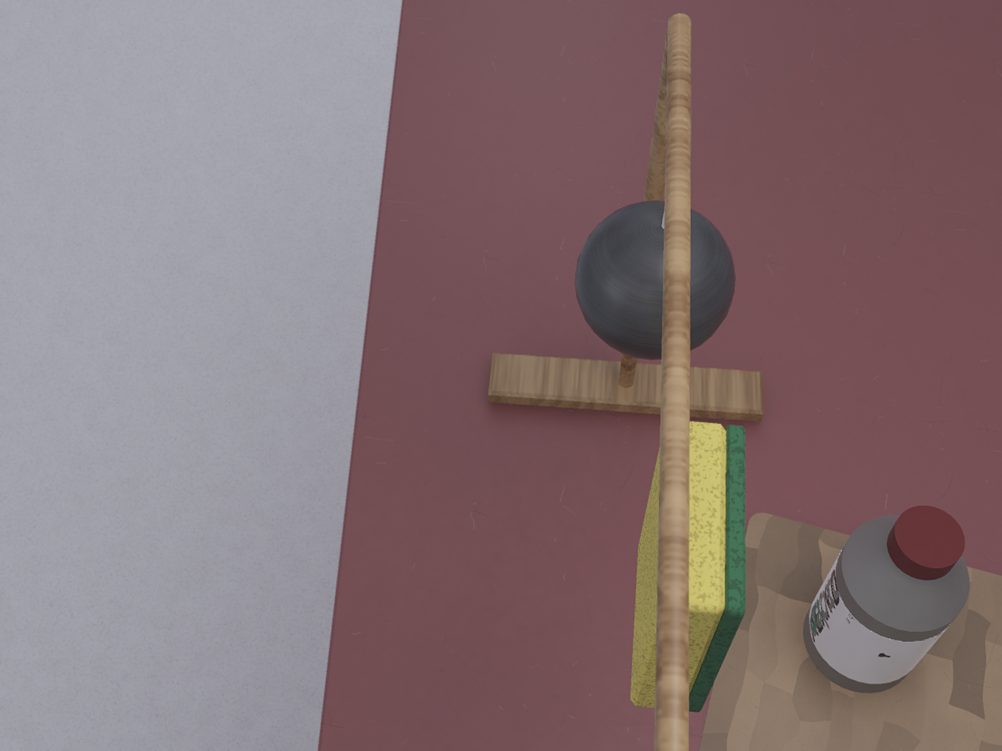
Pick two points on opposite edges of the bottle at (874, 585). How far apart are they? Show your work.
Physical size ≈ 5.7 cm
Opposite edges: (838, 555), (939, 638)
Apparent size = √((939 − 838)² + (638 − 555)²) = 131 px
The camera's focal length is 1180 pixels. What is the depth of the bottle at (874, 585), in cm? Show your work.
Depth = focal length × physical size / apparent size = 1180 × 5.7 / 131 = 51.3 cm
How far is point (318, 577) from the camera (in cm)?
146.5
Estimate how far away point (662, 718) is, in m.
0.32
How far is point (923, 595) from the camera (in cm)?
52.2
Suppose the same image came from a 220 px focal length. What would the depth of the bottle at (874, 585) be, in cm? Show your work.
Depth = focal length × physical size / apparent size = 220 × 5.7 / 131 = 9.6 cm
